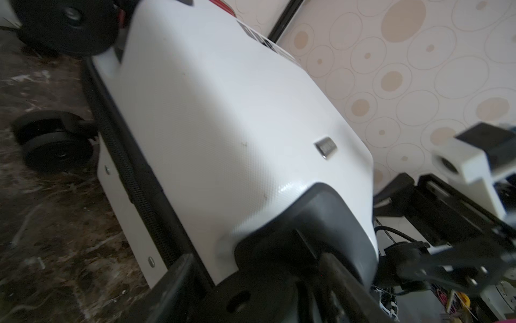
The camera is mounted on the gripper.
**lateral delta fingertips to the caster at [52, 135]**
Left 22 cm

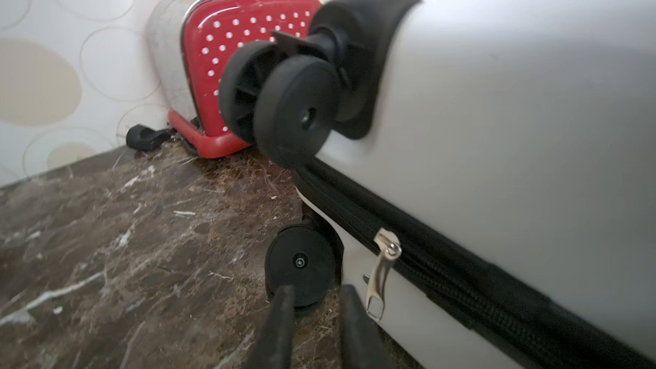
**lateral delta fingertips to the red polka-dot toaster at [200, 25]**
Left 13 cm

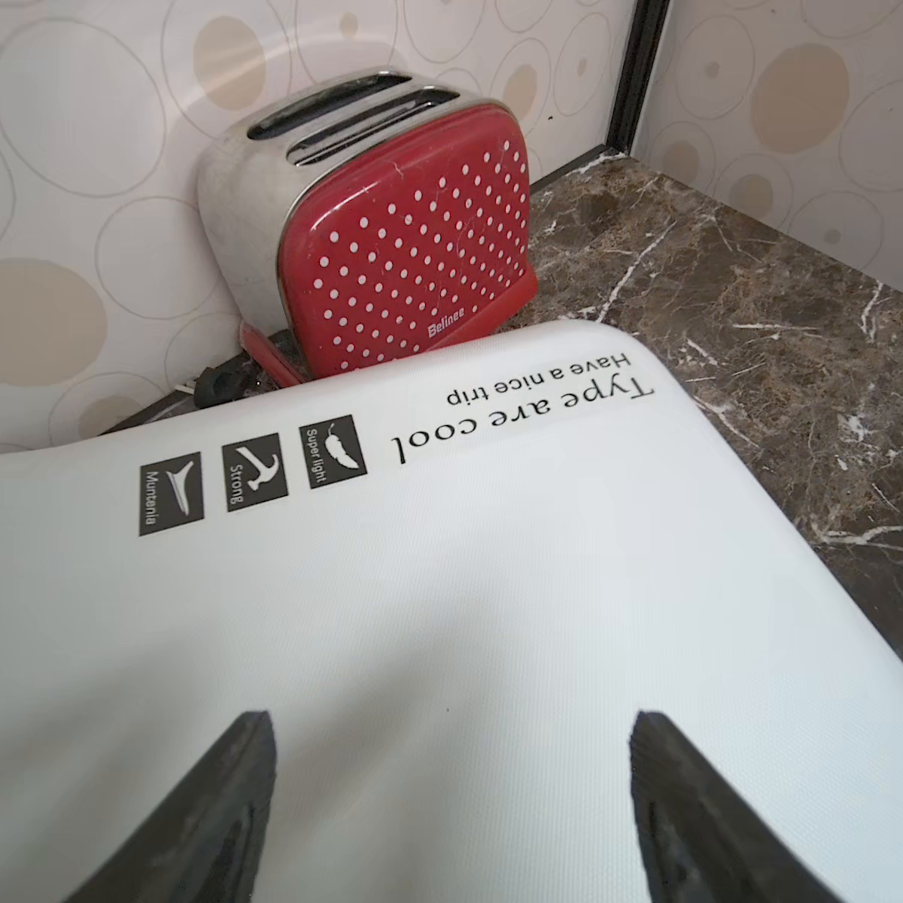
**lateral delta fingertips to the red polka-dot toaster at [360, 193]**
Left 6 cm

